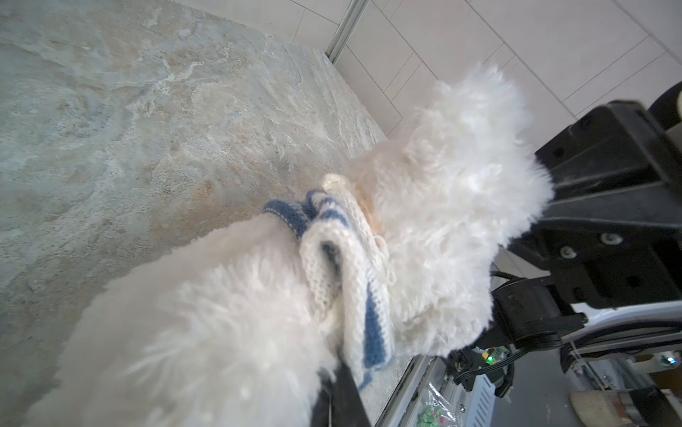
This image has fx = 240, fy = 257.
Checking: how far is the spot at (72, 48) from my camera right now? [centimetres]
28.5cm
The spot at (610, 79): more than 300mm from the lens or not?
yep
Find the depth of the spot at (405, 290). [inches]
3.9in
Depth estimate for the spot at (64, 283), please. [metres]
0.183m
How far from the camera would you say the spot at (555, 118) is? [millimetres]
518mm
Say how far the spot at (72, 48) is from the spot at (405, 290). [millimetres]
447mm
